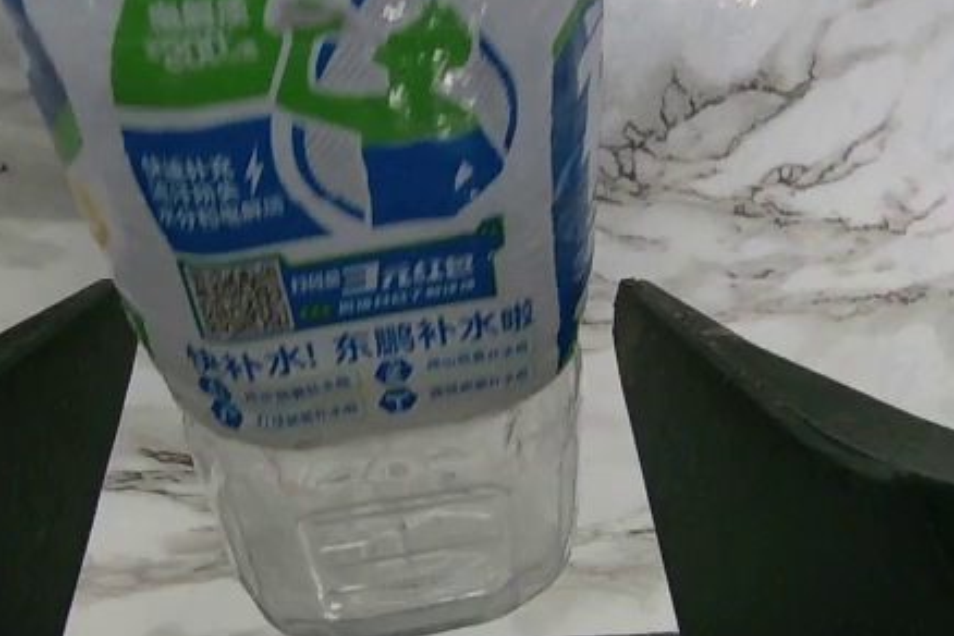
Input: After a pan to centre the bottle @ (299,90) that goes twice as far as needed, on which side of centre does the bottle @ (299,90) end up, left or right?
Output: right
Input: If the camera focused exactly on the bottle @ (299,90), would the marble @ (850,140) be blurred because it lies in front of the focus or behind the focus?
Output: behind the focus
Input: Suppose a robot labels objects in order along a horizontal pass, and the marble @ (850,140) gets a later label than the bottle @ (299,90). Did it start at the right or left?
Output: left
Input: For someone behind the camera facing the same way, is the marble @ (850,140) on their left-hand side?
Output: no
